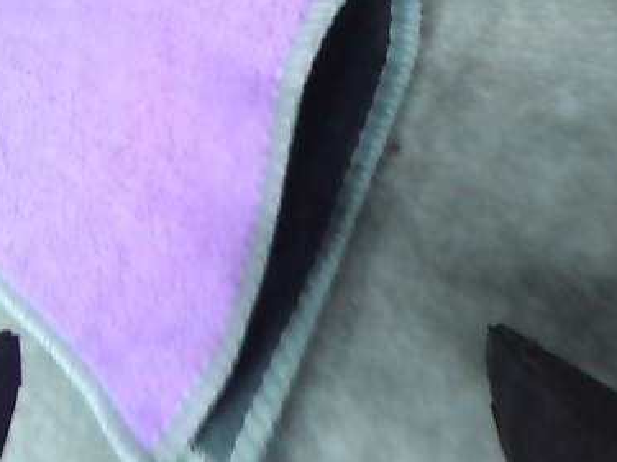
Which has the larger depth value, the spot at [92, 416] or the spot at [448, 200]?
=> The spot at [92, 416]
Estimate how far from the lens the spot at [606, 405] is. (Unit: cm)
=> 10.2 cm
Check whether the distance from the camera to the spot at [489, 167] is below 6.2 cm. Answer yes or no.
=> No
